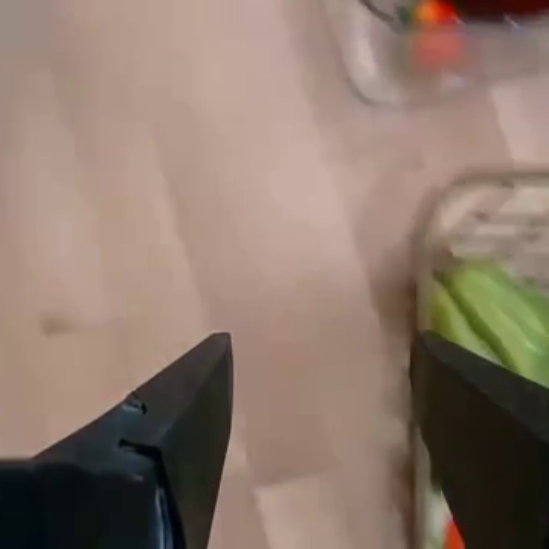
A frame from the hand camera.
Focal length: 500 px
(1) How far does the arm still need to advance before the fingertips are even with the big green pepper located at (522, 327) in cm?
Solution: 9.1 cm
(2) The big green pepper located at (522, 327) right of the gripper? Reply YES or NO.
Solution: YES
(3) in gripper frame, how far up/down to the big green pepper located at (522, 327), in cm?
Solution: 3.8 cm down
